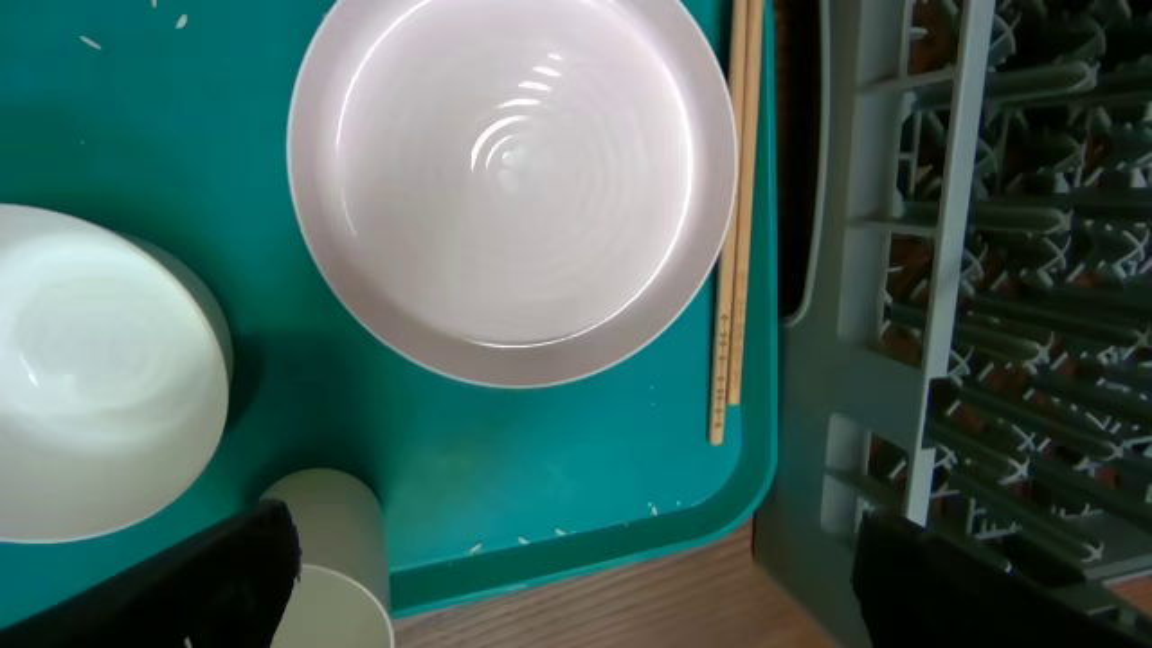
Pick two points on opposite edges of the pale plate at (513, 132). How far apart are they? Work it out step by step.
Actual size ≈ 18.4 cm
Edge pixels: (294, 193), (733, 193)
Size in pixels = 733 - 294 = 439 px
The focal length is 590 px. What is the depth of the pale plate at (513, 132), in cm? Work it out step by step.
Depth = focal length * actual size / size in pixels = 590 * 18.4 / 439 = 24.7 cm
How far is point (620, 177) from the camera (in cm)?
26.8
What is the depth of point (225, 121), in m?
0.229
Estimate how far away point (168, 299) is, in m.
0.237
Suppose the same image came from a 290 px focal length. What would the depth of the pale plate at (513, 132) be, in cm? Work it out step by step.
Depth = focal length * actual size / size in pixels = 290 * 18.4 / 439 = 12.2 cm
